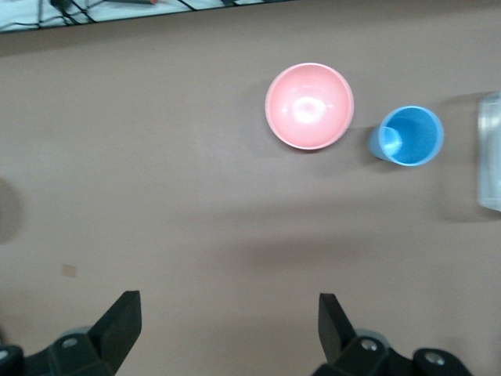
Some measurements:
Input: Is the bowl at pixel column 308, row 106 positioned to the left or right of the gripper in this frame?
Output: Right
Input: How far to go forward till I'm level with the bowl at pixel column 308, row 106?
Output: 14.8 inches
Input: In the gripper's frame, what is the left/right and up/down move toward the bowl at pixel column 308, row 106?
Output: Right: 4.4 inches, then up: 6.3 inches
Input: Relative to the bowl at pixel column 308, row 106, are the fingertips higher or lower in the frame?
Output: Lower
